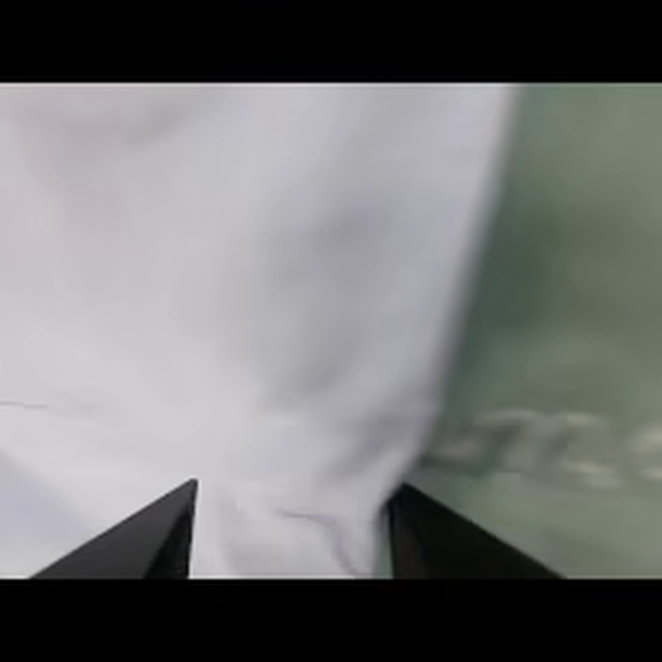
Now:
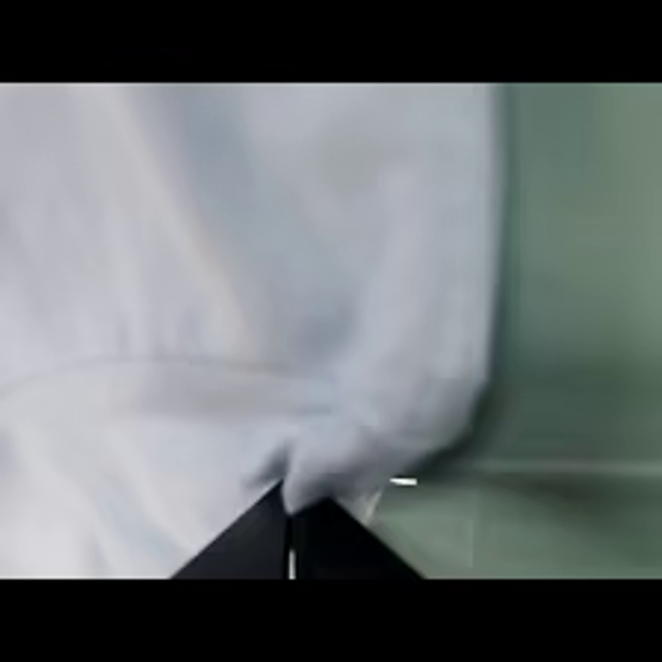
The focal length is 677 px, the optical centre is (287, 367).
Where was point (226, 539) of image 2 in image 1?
on the gripper
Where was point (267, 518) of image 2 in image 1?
on the gripper
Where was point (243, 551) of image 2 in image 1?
on the gripper
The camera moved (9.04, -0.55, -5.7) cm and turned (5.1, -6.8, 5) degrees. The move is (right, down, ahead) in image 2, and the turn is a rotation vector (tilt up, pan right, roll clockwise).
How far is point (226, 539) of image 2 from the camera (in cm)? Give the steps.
Same point in image 1: it moves with the camera, so can't triangulate
Estimated depth ~ 14.9 cm
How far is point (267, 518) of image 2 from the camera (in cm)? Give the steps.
Same point in image 1: it moves with the camera, so can't triangulate
Estimated depth ~ 16.2 cm
